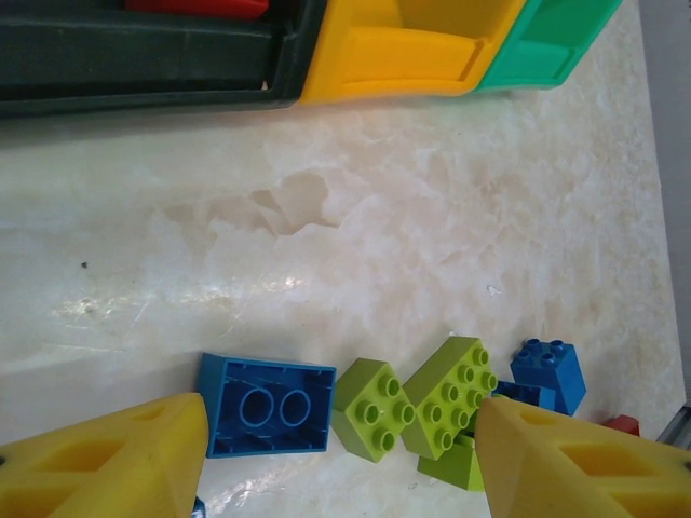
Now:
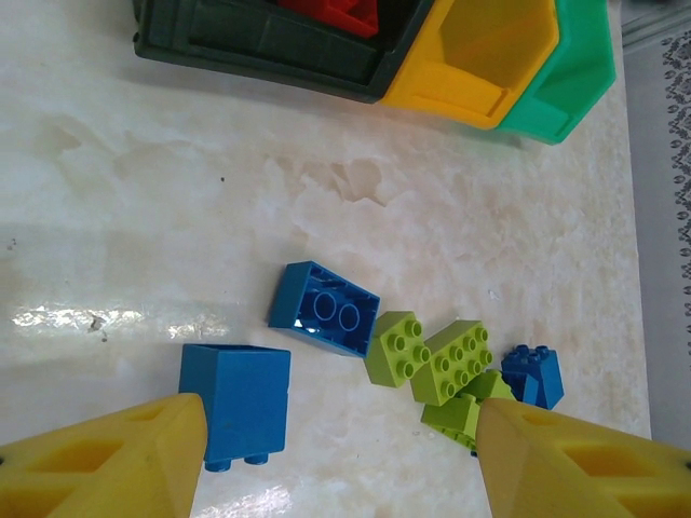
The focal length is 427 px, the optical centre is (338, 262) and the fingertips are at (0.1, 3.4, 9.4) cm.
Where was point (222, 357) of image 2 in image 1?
out of view
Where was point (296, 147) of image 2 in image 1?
[195, 185]
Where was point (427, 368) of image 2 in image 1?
[412, 426]
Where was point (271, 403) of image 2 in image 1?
out of view
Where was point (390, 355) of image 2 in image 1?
[361, 429]
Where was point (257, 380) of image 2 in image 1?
out of view
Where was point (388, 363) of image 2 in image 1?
[360, 437]
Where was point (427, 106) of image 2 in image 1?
[369, 89]
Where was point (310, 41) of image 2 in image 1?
[159, 49]
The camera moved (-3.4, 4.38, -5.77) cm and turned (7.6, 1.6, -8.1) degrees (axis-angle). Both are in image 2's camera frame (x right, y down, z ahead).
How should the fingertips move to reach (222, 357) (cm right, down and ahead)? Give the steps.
Same point in image 1: out of view, so can't triangulate
Estimated depth ≈ 15.0 cm
Right of the camera = (x - centre x) * depth / focal length = (222 - 338) * 15.0 / 427 = -4.1 cm
Down from the camera = (y - centre y) * depth / focal length = (357 - 262) * 15.0 / 427 = 3.3 cm
Offset = (right, down, depth) - fingertips = (-4.1, 3.3, 15.0) - (0.1, 3.4, 9.4) = (-4.2, -0.1, 5.6) cm
Between the fingers? no
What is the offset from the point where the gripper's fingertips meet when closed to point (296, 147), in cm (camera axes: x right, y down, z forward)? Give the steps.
Same point in image 1: (195, 185)
Lens distortion: small
Without the rotation = (195, 185) rotated by (-7.6, -1.6, 8.1) degrees = (193, 222)
Shift in x = 193 - 296 = -103 px
Pixels from centre = 193 - 338 = -145 px
Depth = (focal length * move right - pixels from centre * move ahead) / shift = (427 * (-3.4) - (-145) * (-5.77)) / (-103) = (-1451.8 - 836.65) / (-103) = -2288.45 / (-103) = 22.2 cm
Right of the camera = (x - centre x) * depth / focal length = (296 - 338) * 22.2 / 427 = -2.2 cm
Down from the camera = (y - centre y) * depth / focal length = (147 - 262) * 22.2 / 427 = -6.0 cm
Offset = (right, down, depth) - fingertips = (-2.2, -6.0, 22.2) - (0.1, 3.4, 9.4) = (-2.3, -9.4, 12.8) cm
Between the fingers? no
